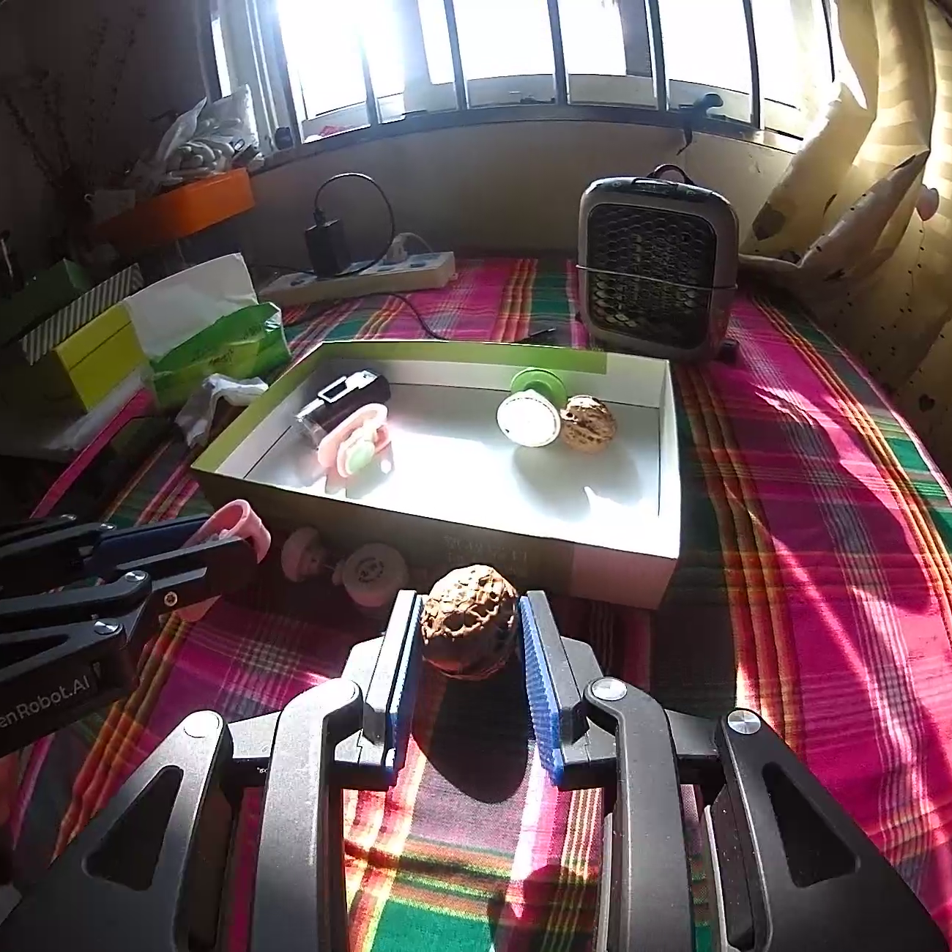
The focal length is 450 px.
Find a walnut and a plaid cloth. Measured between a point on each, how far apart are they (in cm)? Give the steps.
Walnut: pixel (471, 606), depth: about 10.7 cm
Plaid cloth: pixel (833, 600), depth: about 15.2 cm
Offset across the image: about 17.0 cm
Depth offset = 15.2 - 10.7 = 4.5 cm
Total distance = sqrt(offset across the image^2 + depth offset^2) = sqrt(17.0^2 + 4.5^2) = 17.6 cm
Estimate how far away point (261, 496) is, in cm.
20.3
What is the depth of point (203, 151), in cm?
42.0
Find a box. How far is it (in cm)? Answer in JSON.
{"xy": [556, 517], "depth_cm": 21.0}
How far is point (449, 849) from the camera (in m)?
0.11
